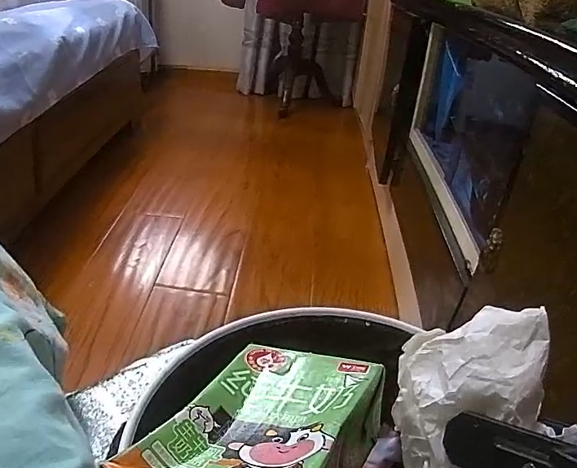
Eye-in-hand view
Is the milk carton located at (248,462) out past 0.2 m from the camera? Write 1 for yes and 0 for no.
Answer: 0
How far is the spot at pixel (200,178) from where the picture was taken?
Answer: 1.46 m
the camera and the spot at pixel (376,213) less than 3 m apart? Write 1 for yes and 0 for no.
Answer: 1
